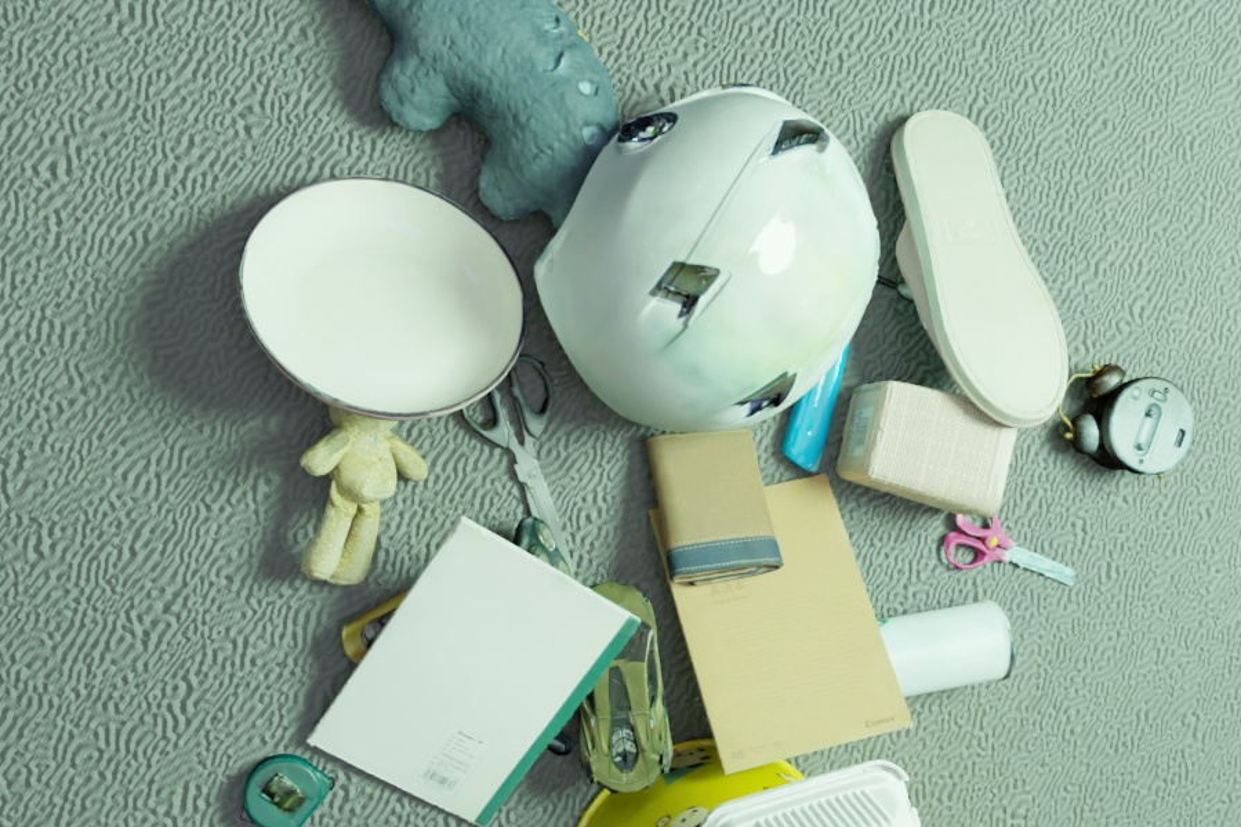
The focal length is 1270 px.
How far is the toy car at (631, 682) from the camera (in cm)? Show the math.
Edges: (626, 584), (624, 793)
Actual size parallel to the image plane ≈ 15.5 cm
Apparent size = √((626 − 624)² + (793 − 584)²) = 209 px
Depth = focal length × actual size ÷ apparent size = 1270 × 15.5 ÷ 209 = 94.2 cm
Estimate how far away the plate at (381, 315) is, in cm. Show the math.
Edges: (241, 299), (523, 299)
Actual size parallel to the image plane ≈ 19.4 cm
Apparent size = 523 − 241 = 282 px
Depth = focal length × actual size ÷ apparent size = 1270 × 19.4 ÷ 282 = 87.4 cm
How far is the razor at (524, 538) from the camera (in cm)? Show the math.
Edges: (340, 631), (555, 542)
Actual size parallel to the image plane ≈ 16.7 cm
Apparent size = √((555 − 340)² + (631 − 542)²) = 233 px
Depth = focal length × actual size ÷ apparent size = 1270 × 16.7 ÷ 233 = 91.0 cm
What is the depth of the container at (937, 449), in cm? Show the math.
Edges: (843, 424), (1010, 465)
Actual size parallel to the image plane ≈ 13.5 cm
Apparent size = √((1010 − 843)² + (465 − 424)²) = 172 px
Depth = focal length × actual size ÷ apparent size = 1270 × 13.5 ÷ 172 = 99.7 cm
